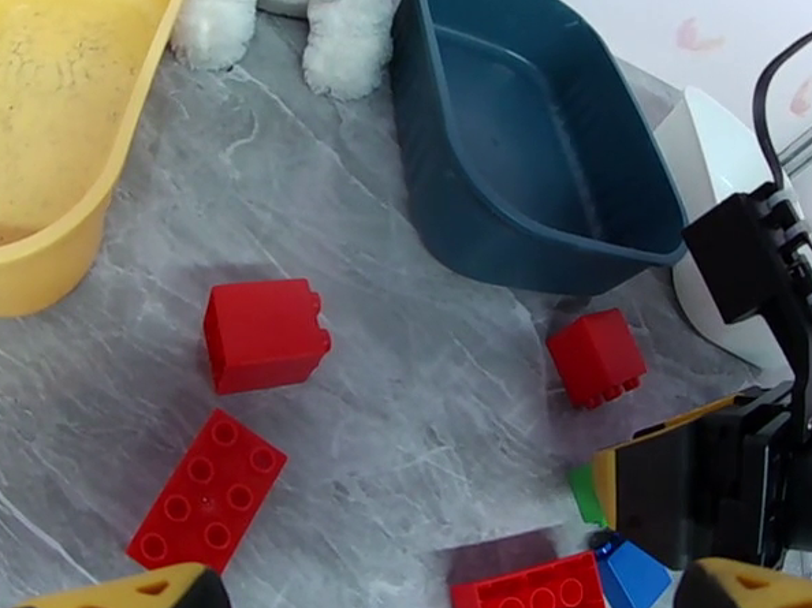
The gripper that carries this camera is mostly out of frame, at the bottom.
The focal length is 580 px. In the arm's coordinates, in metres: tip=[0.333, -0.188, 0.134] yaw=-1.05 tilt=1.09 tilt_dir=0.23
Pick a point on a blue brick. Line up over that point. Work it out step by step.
Blue brick: pixel (633, 578)
Going straight down, the gripper lands at: (291, 601)
Offset right in the picture: about 0.160 m
Offset up in the picture: about 0.011 m
Picture right, in the arm's axes = (cos(yaw), sin(yaw)) = (cos(-1.05), sin(-1.05)) = (0.498, -0.867)
Picture up, in the arm's axes = (-sin(yaw), cos(yaw)) = (0.867, 0.498)
Move = offset right * picture right + offset up * picture up = 0.160 * (0.498, -0.867) + 0.011 * (0.867, 0.498) = (0.089, -0.133) m
Target = tip + move = (0.333, -0.188) + (0.089, -0.133) = (0.422, -0.321) m
Length of the move = sqrt(0.089^2 + (-0.133)^2) = 0.160 m
Lined up before the move (within 0.02 m)? 0.160 >= 0.02, so no
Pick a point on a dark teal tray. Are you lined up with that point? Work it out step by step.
Dark teal tray: pixel (542, 189)
Going straight down, the gripper lands at: (291, 601)
Offset right in the picture: about 0.129 m
Offset up in the picture: about 0.249 m
Picture right, in the arm's axes = (cos(yaw), sin(yaw)) = (cos(-1.05), sin(-1.05)) = (0.498, -0.867)
Picture up, in the arm's axes = (-sin(yaw), cos(yaw)) = (0.867, 0.498)
Move = offset right * picture right + offset up * picture up = 0.129 * (0.498, -0.867) + 0.249 * (0.867, 0.498) = (0.280, 0.012) m
Target = tip + move = (0.333, -0.188) + (0.280, 0.012) = (0.613, -0.176) m
Length of the move = sqrt(0.280^2 + 0.012^2) = 0.280 m
Lined up (within 0.02 m)? 0.280 >= 0.02, so no
